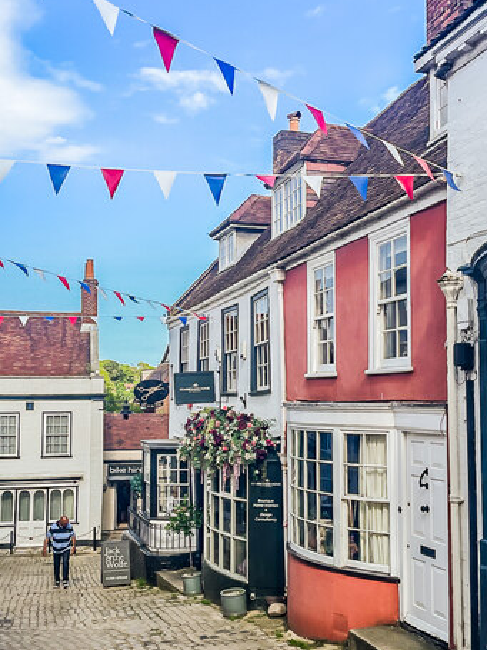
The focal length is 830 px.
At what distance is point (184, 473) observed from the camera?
21.3 meters

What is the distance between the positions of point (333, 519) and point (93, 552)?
21.5 meters

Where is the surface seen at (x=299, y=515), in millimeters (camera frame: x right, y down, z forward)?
(864, 2942, 12956)

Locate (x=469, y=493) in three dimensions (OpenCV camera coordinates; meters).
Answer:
(2.49, 1.86, 9.19)

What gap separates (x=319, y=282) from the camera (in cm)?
1393

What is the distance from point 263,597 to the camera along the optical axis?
1476cm

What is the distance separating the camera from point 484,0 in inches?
333

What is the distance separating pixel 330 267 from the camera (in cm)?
1340

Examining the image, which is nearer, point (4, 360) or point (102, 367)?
point (4, 360)

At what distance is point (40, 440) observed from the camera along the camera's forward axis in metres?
33.0

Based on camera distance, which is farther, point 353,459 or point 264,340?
point 264,340

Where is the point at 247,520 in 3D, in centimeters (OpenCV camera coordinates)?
(8, 350, 1496)

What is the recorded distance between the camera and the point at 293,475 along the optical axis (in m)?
13.3

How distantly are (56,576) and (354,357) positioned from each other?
1196 cm

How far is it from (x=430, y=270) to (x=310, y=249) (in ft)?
12.4

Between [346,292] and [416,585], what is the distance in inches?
173

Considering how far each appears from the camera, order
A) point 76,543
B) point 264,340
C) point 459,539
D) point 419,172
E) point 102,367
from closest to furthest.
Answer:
point 459,539 < point 419,172 < point 264,340 < point 76,543 < point 102,367

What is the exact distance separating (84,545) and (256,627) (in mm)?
20245

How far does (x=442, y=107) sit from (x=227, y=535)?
8855mm

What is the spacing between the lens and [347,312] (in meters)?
12.7

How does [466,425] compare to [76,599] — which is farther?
[76,599]

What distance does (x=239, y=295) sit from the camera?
719 inches

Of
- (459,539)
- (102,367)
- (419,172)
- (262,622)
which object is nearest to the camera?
(459,539)
